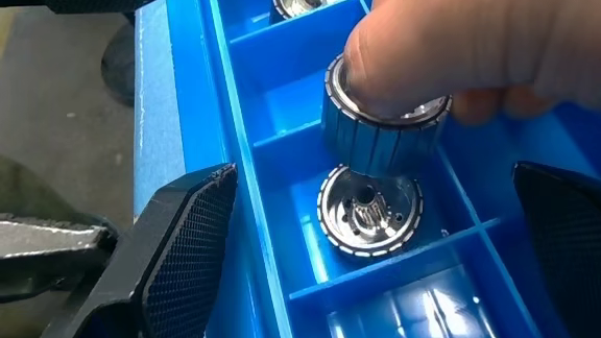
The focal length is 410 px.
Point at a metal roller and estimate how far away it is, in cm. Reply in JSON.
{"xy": [377, 147], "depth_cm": 10.8}
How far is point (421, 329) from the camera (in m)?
0.130
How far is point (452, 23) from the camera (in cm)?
6.9
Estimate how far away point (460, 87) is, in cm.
8.0
